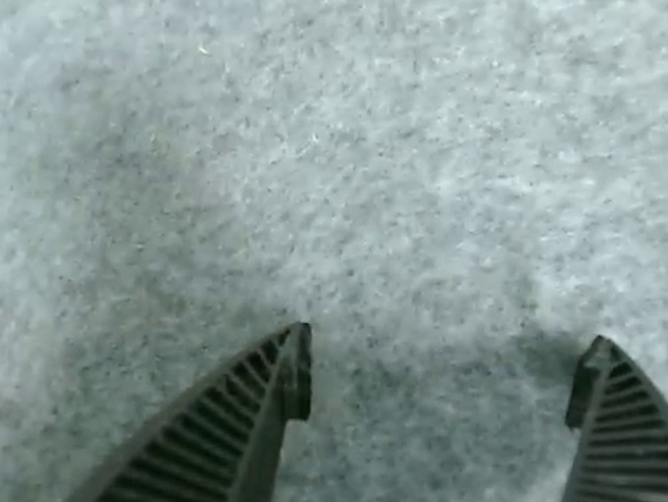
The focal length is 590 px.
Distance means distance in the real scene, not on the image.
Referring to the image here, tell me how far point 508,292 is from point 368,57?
0.227 ft

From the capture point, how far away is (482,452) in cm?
11.9

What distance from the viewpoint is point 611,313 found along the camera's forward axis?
0.395 ft

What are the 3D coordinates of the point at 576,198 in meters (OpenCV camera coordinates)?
(0.053, -0.012, 0.129)

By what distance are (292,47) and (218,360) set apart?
0.08m

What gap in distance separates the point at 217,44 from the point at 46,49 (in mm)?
54

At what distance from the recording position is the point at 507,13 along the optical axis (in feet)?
0.48

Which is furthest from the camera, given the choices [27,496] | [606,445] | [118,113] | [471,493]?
[118,113]

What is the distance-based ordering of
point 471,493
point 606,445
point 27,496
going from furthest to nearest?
point 27,496 → point 471,493 → point 606,445

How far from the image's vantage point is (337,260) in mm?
138

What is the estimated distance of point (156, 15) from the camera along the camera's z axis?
171mm

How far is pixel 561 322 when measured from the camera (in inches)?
4.81

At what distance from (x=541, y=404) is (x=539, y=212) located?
1.60 inches

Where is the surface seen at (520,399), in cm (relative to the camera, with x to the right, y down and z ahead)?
(3.7, 3.0, 12.0)

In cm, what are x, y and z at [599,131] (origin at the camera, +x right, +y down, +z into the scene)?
(6.0, -2.7, 13.1)

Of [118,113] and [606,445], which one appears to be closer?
[606,445]

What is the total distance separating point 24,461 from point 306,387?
74 mm

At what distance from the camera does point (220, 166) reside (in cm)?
15.2

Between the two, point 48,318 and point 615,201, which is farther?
point 48,318

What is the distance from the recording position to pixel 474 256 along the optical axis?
0.427 ft

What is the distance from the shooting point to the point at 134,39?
170mm

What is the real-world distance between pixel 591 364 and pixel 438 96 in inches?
2.85

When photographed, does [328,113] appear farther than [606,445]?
Yes
